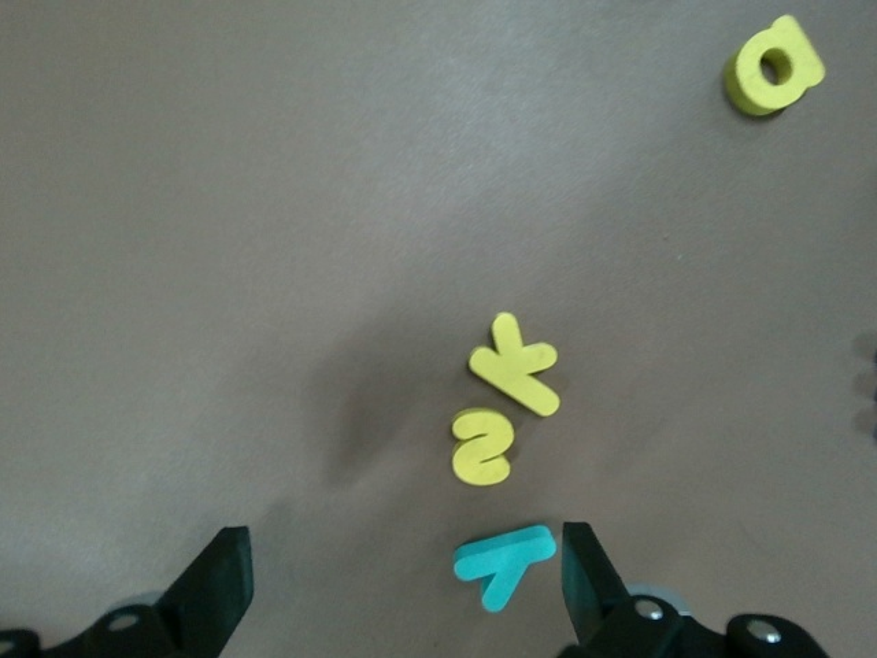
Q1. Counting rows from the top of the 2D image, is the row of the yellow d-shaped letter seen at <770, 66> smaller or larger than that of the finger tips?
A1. smaller

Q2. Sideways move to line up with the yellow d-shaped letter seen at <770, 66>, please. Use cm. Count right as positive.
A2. 11.8

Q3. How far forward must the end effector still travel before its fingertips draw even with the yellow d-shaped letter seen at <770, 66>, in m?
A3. 0.022

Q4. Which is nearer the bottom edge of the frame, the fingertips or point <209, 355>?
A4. the fingertips

